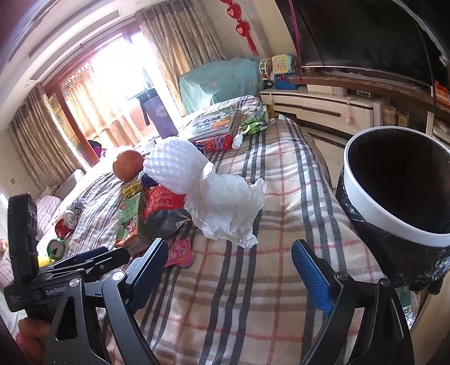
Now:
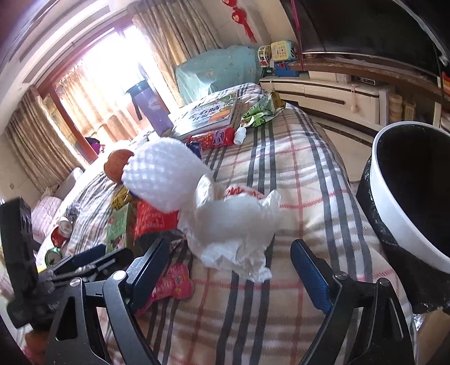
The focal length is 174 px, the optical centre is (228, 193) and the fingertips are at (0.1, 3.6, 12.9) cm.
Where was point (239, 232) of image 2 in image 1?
[232, 208]
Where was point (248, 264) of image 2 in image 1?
[239, 233]
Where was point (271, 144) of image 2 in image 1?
[263, 148]
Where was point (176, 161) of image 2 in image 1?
[187, 154]
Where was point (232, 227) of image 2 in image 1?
[227, 205]
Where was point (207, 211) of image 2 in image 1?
[208, 193]
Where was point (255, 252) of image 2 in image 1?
[245, 222]
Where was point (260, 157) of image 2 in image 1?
[252, 158]
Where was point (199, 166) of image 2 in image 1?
[203, 159]
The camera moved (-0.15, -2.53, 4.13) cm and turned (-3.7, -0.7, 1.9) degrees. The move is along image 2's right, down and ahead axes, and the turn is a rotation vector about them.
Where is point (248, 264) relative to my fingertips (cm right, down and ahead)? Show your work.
Same point in image 1: (239, 233)
Lens distortion: too large to triangulate
Estimated depth ~ 11.7 cm
Right of the camera ~ 1.5 cm
Down from the camera ~ 5.2 cm
From the fingertips = (right, down, depth) - fingertips = (1.5, 5.2, 11.7) - (0.1, 3.6, 12.9) = (1.4, 1.6, -1.2) cm
Between the fingers? maybe
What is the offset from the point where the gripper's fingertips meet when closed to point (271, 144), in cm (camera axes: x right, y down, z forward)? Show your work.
Same point in image 1: (263, 148)
Lens distortion: too large to triangulate
Estimated depth ~ 21.9 cm
Right of the camera ~ 5.7 cm
Down from the camera ~ -6.4 cm
From the fingertips = (right, down, depth) - fingertips = (5.7, -6.4, 21.9) - (0.1, 3.6, 12.9) = (5.6, -10.0, 9.0) cm
Between the fingers? no
